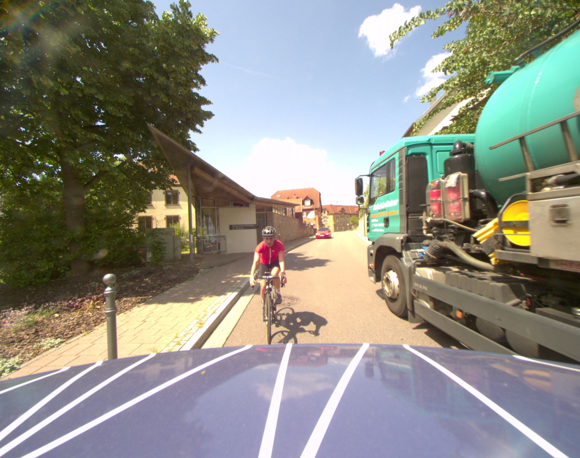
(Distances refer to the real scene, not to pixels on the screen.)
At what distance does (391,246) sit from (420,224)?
35.4 inches

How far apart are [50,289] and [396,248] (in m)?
9.61

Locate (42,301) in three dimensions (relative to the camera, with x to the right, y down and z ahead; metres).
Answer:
(-6.25, 1.82, 5.72)

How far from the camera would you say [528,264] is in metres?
1.76

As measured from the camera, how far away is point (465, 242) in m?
2.60

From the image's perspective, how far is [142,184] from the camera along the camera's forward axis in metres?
10.3

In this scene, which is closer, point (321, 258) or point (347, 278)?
point (347, 278)

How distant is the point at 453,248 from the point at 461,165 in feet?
4.11

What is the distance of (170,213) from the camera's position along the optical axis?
2897cm

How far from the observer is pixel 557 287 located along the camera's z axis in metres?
1.57

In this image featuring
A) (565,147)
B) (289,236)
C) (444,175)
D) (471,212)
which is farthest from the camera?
(289,236)

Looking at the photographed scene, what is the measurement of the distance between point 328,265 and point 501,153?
7.89 meters

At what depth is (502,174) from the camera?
93.8 inches

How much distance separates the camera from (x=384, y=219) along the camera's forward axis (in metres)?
4.12

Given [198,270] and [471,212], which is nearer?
[471,212]

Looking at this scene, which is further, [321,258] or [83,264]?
[321,258]

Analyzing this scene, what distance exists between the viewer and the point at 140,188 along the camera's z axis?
1115 cm

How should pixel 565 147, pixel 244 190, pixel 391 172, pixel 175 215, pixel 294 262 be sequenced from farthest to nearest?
1. pixel 175 215
2. pixel 244 190
3. pixel 294 262
4. pixel 391 172
5. pixel 565 147

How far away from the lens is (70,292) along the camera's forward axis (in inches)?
247

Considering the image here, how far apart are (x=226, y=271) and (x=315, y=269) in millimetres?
3429

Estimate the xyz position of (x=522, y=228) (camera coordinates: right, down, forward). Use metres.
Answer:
(2.34, 0.00, 2.29)

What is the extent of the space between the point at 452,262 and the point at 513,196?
863 mm

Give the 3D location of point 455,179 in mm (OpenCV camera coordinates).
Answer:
(2180, -648, 2987)
